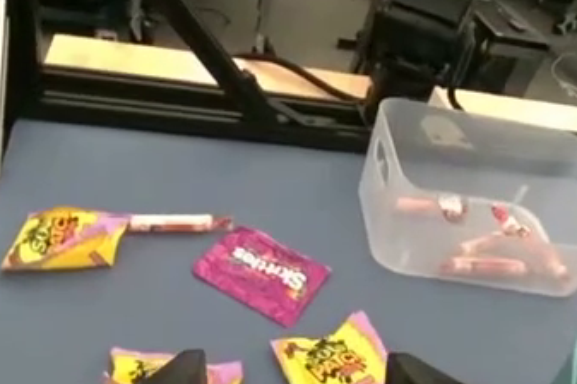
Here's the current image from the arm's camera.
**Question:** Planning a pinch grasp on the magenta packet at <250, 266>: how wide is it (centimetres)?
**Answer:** 8.1 centimetres

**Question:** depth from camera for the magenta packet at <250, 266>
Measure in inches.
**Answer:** 15.9 inches

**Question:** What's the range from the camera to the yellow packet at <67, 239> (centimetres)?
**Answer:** 37.6 centimetres

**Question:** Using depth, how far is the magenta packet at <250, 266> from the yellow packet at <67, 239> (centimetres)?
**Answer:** 12.9 centimetres

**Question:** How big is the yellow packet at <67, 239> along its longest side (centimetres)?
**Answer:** 6.8 centimetres

